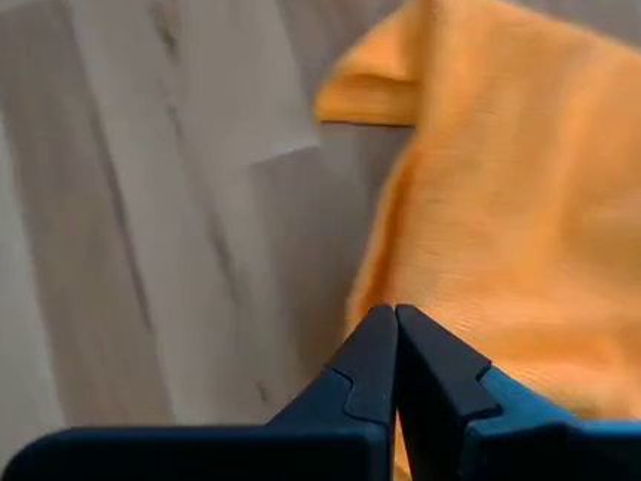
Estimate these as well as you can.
1. How far from the camera would you say pixel [2, 224] is? No need to be exact.
0.22 metres
2. Please tell me the depth of pixel [561, 296] as seen from the camera. No need to be exact.
0.17 metres
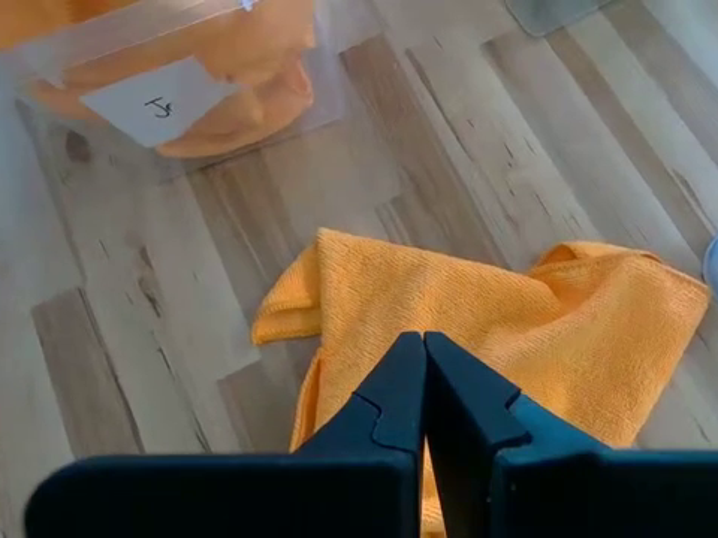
3. How far from the camera would you say pixel [714, 30] is? No need to be exact.
0.32 metres
4. Please tell me the depth of pixel [42, 202] as seen from the camera. No need to be exact.
0.36 metres
